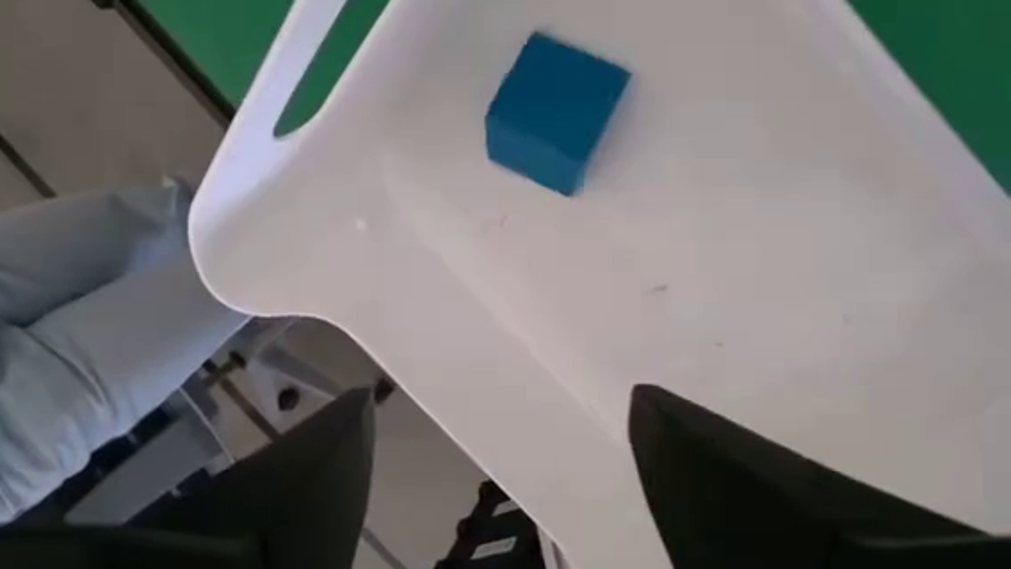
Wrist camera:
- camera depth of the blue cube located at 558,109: 158 mm
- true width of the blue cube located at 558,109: 32 mm
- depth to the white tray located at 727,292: 177 mm
